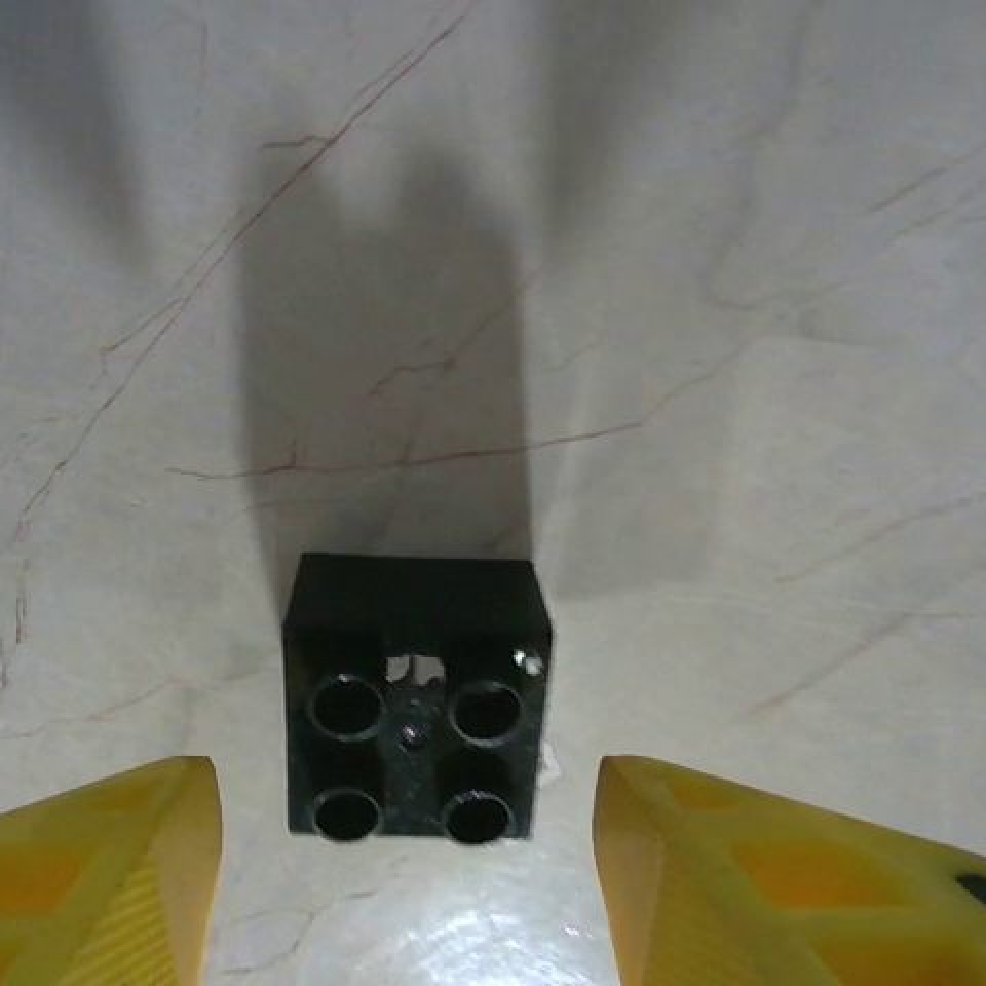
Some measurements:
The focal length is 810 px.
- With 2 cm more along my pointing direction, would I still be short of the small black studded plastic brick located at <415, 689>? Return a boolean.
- false
